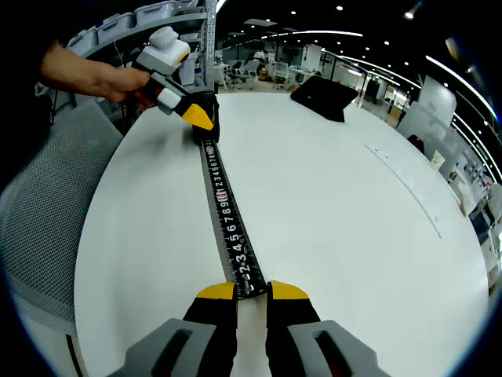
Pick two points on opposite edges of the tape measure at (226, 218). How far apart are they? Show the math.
Actual span ≈ 2.7 cm
Edge pixels: (213, 224), (239, 214)
Apparent span = √((239 - 213)² + (224 - 214)²) = 28 px
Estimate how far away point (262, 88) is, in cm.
355.7
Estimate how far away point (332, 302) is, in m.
0.117
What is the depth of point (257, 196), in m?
0.192
